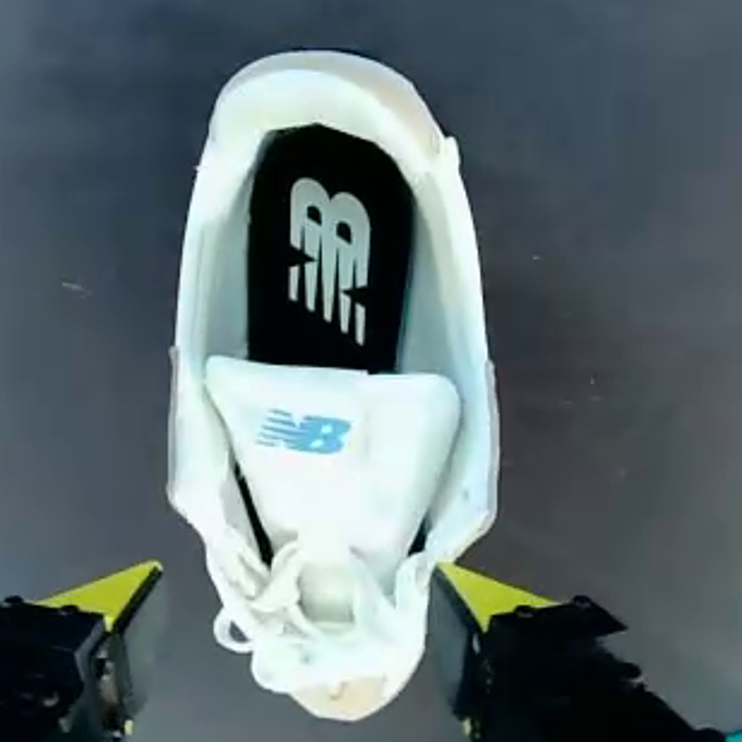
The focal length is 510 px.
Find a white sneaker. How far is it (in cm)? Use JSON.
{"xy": [332, 419], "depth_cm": 13.1}
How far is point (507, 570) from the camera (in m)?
0.24
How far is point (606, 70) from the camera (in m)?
0.17
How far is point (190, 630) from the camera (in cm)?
28.5
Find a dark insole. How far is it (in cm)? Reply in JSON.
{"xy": [332, 207], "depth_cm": 17.1}
